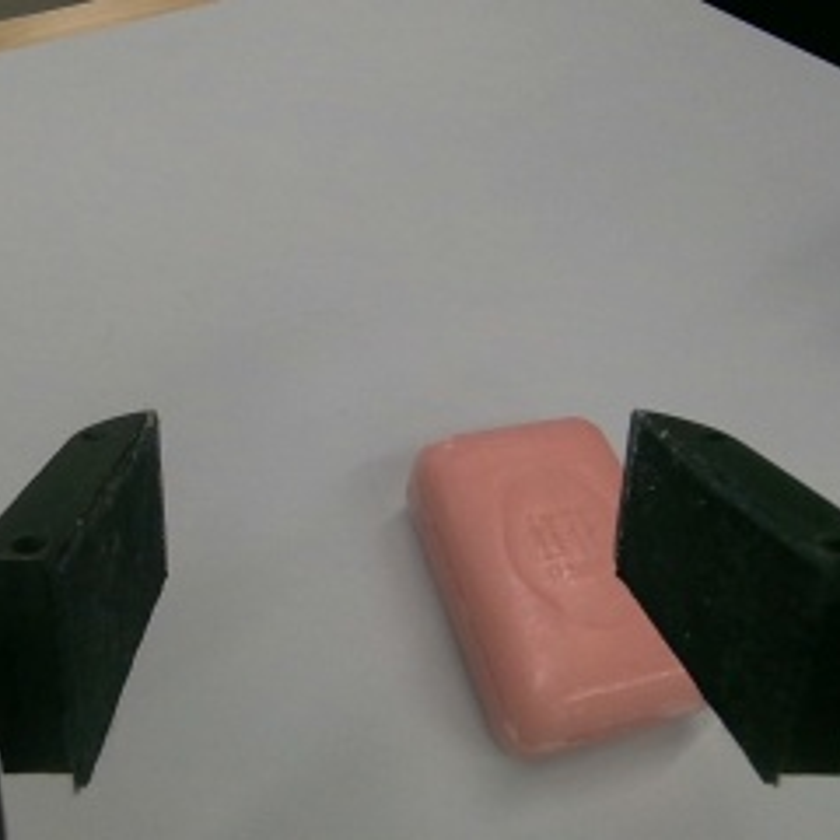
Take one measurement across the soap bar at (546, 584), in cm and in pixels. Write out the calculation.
Physical size ≈ 7.8 cm
Opposite edges: (493, 429), (601, 740)
Size in pixels = √((601 - 493)² + (740 - 429)²) = 329 px
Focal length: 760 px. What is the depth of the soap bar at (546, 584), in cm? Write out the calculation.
Distance = focal length · physical size / size in pixels = 760 · 7.8 / 329 = 18.0 cm
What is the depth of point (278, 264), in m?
0.278
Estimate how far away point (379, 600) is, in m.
0.198
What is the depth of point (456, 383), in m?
0.248
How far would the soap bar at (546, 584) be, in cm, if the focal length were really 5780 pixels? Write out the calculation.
Distance = focal length · physical size / size in pixels = 5780 · 7.8 / 329 = 137.0 cm
